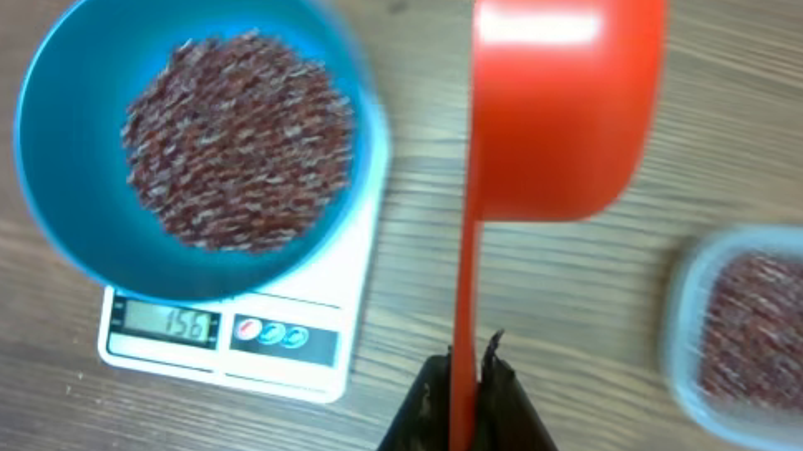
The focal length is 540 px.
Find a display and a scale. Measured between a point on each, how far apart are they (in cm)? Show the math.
Display: pixel (161, 320), depth ≈ 32.8 cm
Scale: pixel (264, 342), depth ≈ 32.8 cm
Offset in the image plane ≈ 6.5 cm
Depth offset = 32.8 - 32.8 = 0.0 cm
Distance = sqrt(offset in the image plane^2 + depth offset^2) = sqrt(6.5^2 + 0.0^2) = 6.5 cm
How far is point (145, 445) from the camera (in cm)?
33.9
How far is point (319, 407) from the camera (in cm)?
34.5
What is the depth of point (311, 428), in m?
0.344
